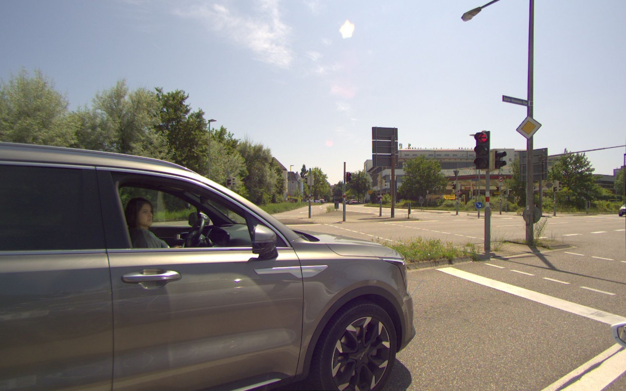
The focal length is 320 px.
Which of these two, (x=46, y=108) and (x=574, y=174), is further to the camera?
(x=574, y=174)

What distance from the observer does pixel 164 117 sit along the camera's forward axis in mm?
24510

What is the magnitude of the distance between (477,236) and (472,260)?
5171 mm

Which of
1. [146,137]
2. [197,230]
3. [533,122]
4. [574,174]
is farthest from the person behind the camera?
[574,174]

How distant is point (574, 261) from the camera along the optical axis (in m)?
7.95

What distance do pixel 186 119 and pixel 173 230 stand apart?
975 inches

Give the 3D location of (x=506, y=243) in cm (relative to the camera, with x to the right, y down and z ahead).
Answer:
(585, 133, 981)

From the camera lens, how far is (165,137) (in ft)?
73.4

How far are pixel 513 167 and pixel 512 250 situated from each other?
5010 cm

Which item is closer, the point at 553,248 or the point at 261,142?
the point at 553,248

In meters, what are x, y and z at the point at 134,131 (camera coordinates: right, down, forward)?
(-12.28, -4.32, 21.78)

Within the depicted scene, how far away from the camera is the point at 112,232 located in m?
2.52

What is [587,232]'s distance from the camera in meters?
14.1

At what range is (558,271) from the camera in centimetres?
672

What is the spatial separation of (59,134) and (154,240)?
19.9 m

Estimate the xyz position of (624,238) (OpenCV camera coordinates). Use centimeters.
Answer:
(1185, 151, 1229)

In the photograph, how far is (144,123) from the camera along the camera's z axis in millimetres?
22848

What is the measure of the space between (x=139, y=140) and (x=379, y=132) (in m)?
17.6

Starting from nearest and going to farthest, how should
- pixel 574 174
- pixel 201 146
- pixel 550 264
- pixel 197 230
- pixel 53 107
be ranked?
pixel 197 230 → pixel 550 264 → pixel 53 107 → pixel 201 146 → pixel 574 174

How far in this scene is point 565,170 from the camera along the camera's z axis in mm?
52701

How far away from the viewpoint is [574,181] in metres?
51.5

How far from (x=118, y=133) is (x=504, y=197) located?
173 ft
